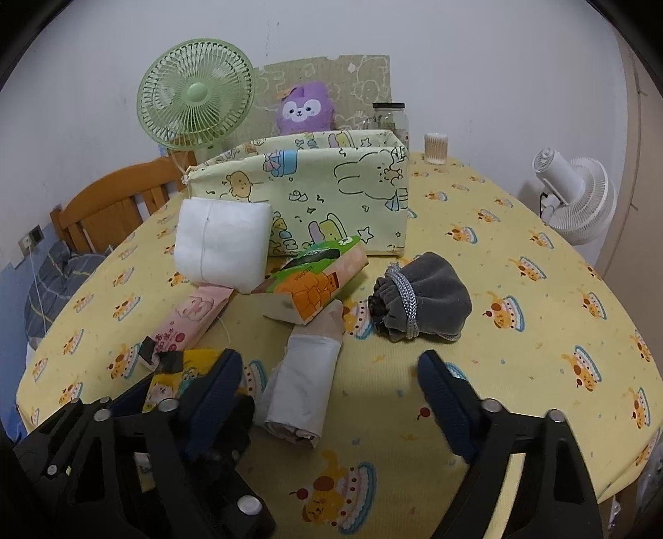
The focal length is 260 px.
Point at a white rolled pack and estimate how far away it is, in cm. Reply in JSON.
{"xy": [307, 385], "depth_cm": 12.0}
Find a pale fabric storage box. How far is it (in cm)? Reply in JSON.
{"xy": [332, 186], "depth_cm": 18.9}
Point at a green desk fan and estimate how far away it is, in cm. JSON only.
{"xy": [195, 95], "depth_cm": 28.8}
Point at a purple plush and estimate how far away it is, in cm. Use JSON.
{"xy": [305, 108], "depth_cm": 47.6}
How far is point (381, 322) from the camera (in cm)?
14.6
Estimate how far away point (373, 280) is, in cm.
20.4
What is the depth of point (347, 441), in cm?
11.0
